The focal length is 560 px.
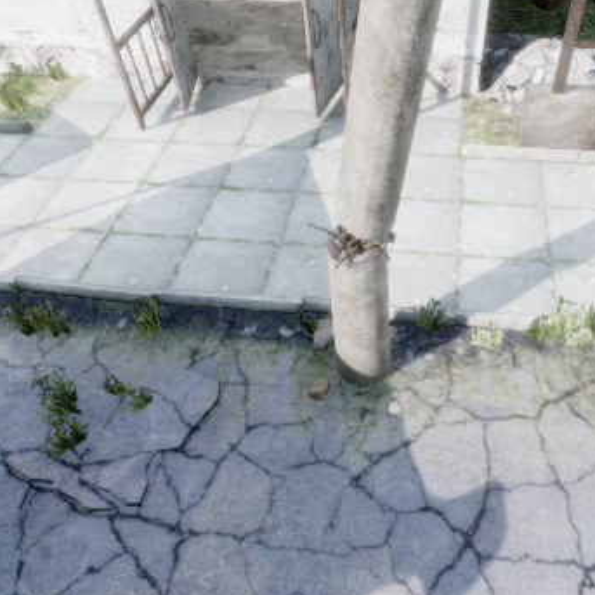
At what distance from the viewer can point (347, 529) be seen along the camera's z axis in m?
3.93

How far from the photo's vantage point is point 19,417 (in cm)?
509

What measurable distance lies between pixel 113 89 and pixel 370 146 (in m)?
7.49

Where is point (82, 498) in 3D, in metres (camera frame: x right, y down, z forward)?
(-1.62, 1.57, 4.38)

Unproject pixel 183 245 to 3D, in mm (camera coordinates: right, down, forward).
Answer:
(-1223, -524, 6679)

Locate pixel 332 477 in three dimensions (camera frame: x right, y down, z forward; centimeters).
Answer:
(28, 145, 427)

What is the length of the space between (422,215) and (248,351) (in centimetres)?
273

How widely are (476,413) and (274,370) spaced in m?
1.87

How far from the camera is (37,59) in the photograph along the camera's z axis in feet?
33.3

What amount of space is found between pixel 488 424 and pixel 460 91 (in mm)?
6026

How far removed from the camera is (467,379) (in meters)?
4.80

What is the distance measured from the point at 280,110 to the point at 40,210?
356 cm

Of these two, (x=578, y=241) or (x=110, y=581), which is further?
(x=578, y=241)

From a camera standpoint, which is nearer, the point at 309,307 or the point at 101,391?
the point at 101,391

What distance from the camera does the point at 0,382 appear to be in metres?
5.48

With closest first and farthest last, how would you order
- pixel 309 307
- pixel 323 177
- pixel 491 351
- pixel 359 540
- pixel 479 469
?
pixel 359 540 < pixel 479 469 < pixel 491 351 < pixel 309 307 < pixel 323 177

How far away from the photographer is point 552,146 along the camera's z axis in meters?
7.34

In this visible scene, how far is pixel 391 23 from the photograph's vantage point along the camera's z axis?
289cm

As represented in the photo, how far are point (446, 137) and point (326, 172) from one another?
1.80 meters

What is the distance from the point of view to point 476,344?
5067mm

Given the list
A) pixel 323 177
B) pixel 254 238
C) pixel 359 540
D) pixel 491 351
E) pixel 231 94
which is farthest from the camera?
pixel 231 94

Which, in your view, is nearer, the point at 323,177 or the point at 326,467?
the point at 326,467

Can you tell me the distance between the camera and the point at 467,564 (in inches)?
142
